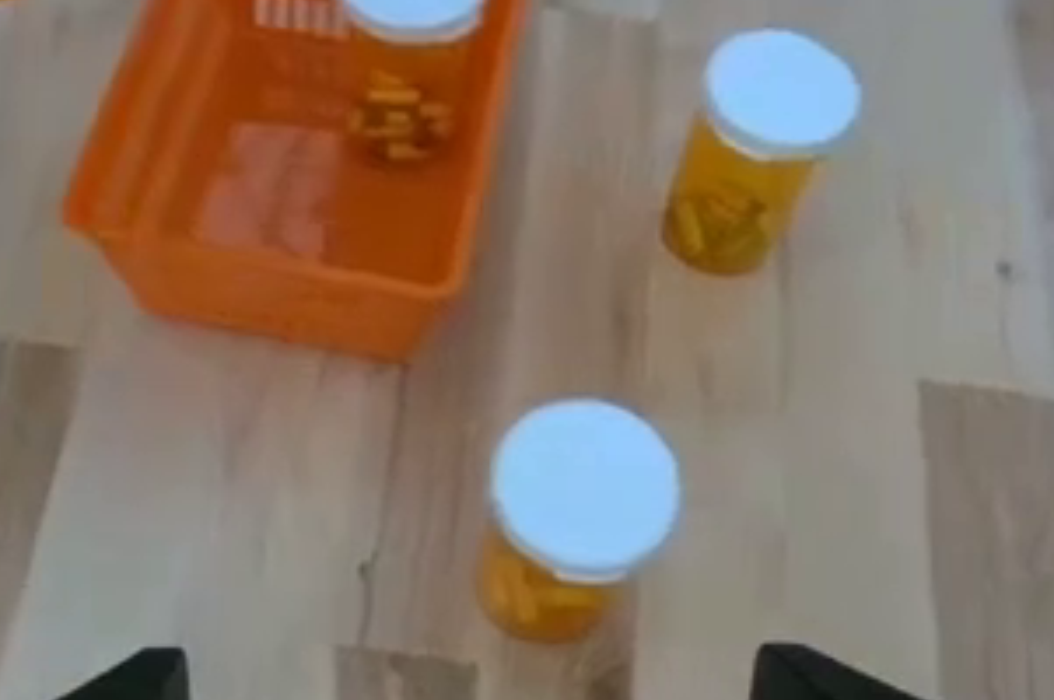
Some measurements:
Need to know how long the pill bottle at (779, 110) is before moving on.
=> 75 mm
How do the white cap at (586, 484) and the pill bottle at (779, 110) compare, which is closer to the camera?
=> the white cap
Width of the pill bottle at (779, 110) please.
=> 38 mm
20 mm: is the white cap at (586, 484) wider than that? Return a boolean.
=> true
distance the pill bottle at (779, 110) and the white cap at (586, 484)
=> 138 mm
